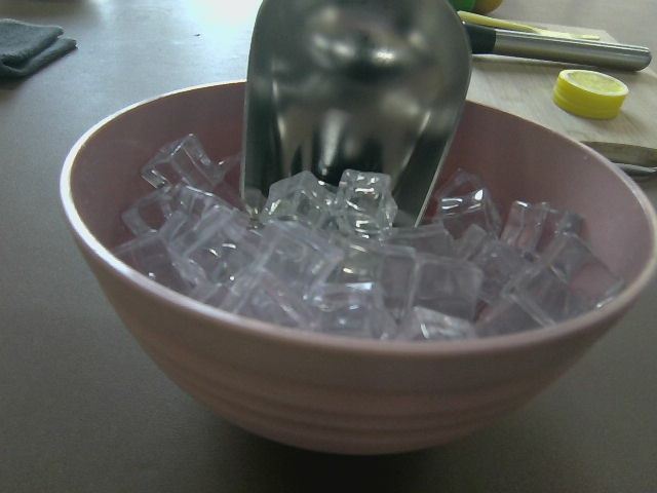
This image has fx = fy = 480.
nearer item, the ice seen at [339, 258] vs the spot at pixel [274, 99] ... ice seen at [339, 258]
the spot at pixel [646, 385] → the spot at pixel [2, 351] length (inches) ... 12.1
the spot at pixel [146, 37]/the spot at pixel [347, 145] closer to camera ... spot at pixel [347, 145]
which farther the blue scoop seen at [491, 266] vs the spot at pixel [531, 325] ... no blue scoop in this image
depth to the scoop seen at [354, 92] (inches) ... 8.1
